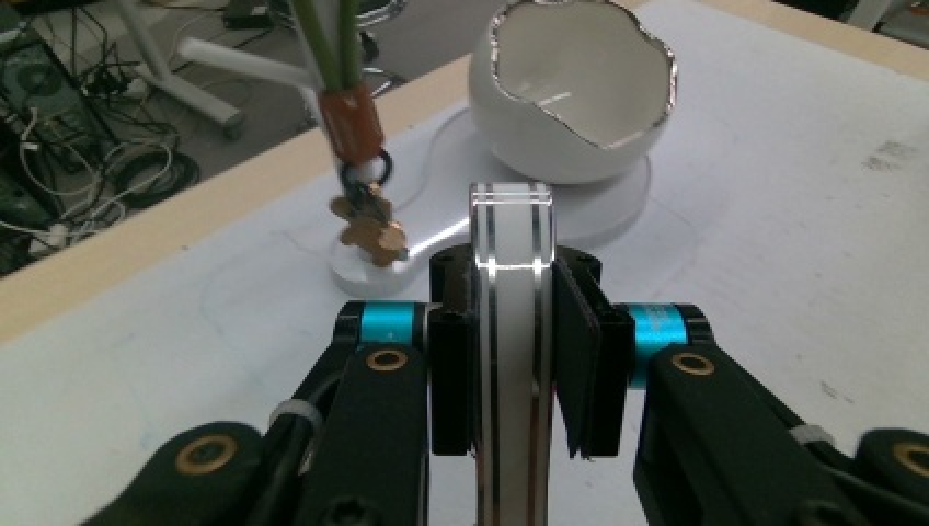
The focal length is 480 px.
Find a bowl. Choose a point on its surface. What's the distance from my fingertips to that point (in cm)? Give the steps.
Where the fingertips would meet: at (505, 294), depth: about 11.4 cm
Bowl: at (572, 73), depth: about 35.2 cm
Forward = object depth - fingertip depth = 35.2 - 11.4 = 23.8 cm
Right of the fingertips: about 7.1 cm
Down from the fingertips: about -14.8 cm
Straight-line distance = sqrt(forward^2 + right^2 + down^2) = sqrt(23.8^2 + 7.1^2 + (-14.8)^2) = 28.9 cm
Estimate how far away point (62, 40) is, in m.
1.79
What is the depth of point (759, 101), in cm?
43.1
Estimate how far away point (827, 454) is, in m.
0.06
